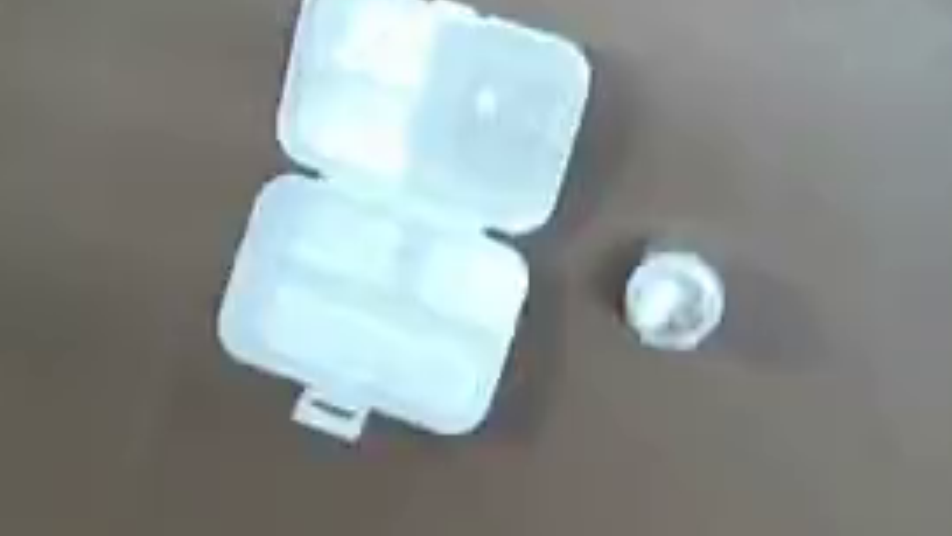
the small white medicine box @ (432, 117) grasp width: 10.0 cm
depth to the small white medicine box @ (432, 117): 49.8 cm
